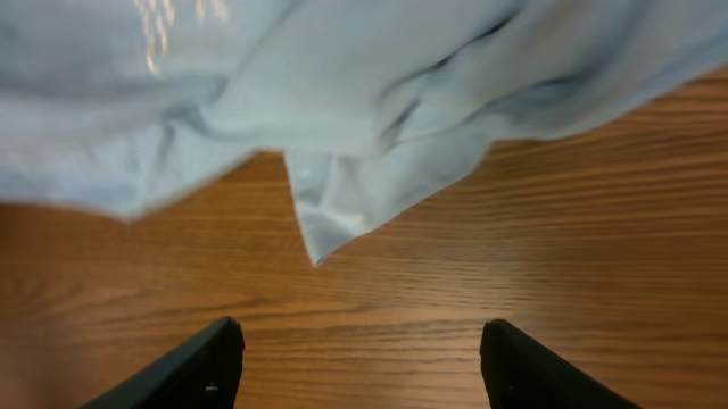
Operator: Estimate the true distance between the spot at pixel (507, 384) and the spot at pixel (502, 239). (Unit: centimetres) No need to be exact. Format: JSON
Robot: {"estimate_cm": 11}
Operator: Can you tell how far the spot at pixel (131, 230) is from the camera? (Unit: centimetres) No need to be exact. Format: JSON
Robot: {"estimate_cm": 27}
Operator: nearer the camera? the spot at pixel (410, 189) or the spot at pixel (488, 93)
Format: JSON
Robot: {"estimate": "spot at pixel (488, 93)"}
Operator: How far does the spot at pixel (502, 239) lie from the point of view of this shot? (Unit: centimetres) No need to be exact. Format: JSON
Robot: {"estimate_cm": 18}
